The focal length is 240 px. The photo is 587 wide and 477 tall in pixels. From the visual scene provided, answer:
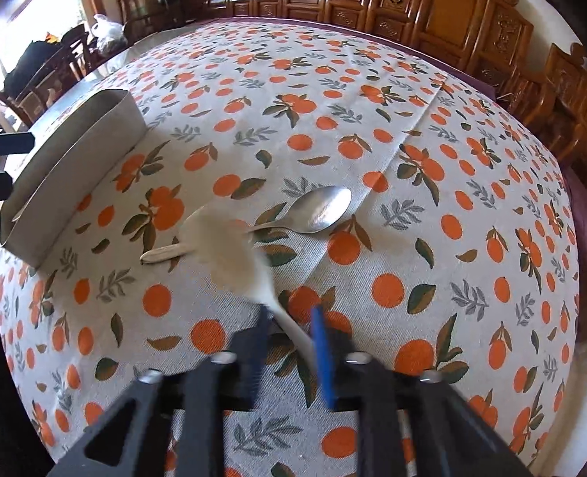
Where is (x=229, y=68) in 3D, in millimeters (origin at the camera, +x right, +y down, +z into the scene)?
(-92, -250, 277)

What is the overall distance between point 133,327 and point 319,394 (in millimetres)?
120

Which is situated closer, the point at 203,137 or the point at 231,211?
the point at 231,211

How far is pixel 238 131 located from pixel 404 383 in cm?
21.6

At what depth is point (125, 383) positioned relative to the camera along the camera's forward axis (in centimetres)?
10.3

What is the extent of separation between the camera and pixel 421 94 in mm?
249

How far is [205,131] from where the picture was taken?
20.1 cm

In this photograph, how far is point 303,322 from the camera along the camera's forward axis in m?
0.125

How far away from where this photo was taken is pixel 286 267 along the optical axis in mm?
140

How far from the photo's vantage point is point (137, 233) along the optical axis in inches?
5.97

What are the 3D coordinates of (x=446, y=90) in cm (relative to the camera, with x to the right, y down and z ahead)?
(24.0, -23.9, 26.9)

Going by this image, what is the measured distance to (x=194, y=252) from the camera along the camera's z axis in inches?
5.68

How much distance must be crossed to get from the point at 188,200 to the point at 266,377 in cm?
13.0

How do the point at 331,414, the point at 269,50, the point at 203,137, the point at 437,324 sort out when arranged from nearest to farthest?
the point at 331,414
the point at 437,324
the point at 203,137
the point at 269,50

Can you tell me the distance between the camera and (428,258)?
0.466 feet

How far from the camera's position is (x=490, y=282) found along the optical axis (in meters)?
0.133

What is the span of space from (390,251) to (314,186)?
0.226ft

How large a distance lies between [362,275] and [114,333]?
166mm

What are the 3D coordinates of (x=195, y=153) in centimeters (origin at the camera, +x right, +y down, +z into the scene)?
(-8.4, -7.4, 18.7)

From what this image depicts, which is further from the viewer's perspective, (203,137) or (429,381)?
(203,137)

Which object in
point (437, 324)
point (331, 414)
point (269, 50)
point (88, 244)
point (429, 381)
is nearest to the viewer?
point (429, 381)

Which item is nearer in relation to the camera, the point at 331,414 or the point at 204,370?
the point at 204,370

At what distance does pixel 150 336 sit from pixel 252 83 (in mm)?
280
